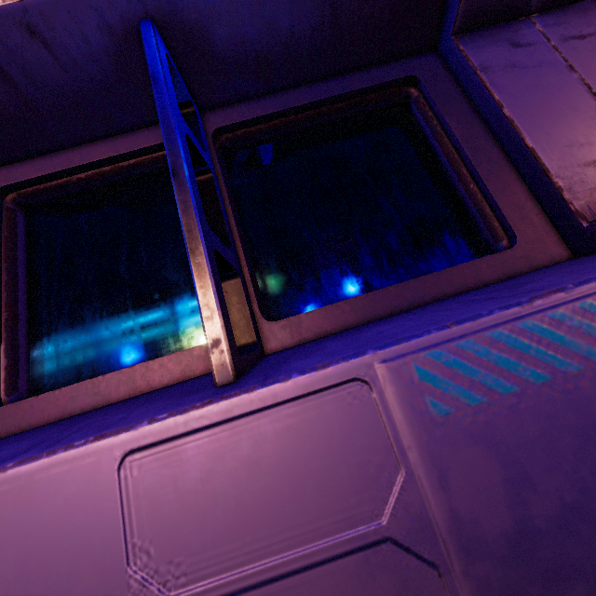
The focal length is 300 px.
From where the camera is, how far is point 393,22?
1.56m

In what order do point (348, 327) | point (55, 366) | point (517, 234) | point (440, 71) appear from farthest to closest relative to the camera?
point (440, 71) → point (55, 366) → point (517, 234) → point (348, 327)

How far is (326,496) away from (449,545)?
25cm

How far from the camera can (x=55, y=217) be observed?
1.69 metres

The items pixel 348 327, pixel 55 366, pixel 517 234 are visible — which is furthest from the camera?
pixel 55 366

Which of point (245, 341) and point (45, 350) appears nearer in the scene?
point (245, 341)

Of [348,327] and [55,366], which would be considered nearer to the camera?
[348,327]

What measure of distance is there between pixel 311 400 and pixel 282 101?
1652 millimetres

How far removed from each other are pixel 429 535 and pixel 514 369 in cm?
39

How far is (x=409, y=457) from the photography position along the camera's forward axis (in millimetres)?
619

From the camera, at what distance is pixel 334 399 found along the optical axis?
2.17 feet

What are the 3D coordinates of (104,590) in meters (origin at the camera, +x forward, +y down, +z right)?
(0.57, 0.56, -0.37)

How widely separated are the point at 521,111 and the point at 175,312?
75.5 inches

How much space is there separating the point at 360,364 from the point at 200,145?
4.50 feet

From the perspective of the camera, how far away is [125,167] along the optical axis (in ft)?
5.45

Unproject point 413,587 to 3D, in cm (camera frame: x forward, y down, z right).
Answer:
(55, 54, 21)

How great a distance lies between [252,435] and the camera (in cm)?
65

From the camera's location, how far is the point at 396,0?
1.49 m

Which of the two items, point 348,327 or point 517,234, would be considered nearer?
point 348,327

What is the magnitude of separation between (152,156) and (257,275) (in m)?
0.91

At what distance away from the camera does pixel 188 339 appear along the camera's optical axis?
4.74 ft

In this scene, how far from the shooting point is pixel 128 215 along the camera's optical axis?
5.49 feet

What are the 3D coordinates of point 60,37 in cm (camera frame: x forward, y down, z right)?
(128, -111, -102)
